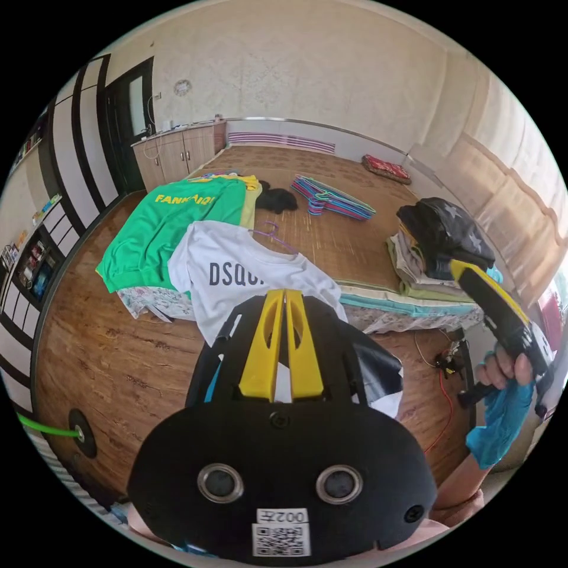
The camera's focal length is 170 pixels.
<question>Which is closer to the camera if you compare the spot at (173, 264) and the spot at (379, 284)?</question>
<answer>the spot at (173, 264)</answer>
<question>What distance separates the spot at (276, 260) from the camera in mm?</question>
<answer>572 millimeters</answer>
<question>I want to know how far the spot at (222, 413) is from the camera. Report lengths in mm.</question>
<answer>46 millimeters</answer>
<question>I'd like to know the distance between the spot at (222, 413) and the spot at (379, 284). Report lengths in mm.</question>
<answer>735 millimeters</answer>
